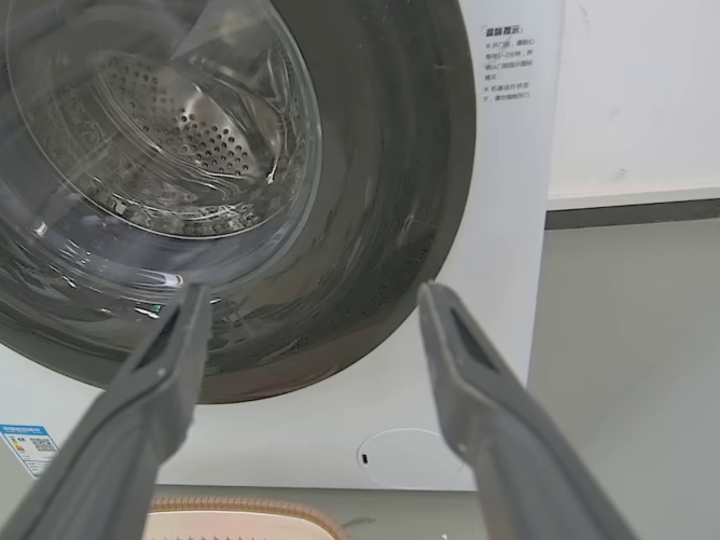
In camera coordinates, the spot at pixel <418, 104> has a depth of 338 millimetres.
From the lens, the spot at pixel <604, 169> is about 1069 millimetres away.
As the crow flies, the spot at pixel <303, 137> to the spot at pixel <397, 16> is 126 millimetres.
The straight-line distance between the spot at pixel <418, 104> and the spot at pixel <604, 169> is 851 millimetres.
From where the picture was taken, the spot at pixel <303, 137> is about 409 millimetres away.
The spot at pixel <571, 258> lies at a distance from the spot at pixel <568, 298> of about 123 millimetres.
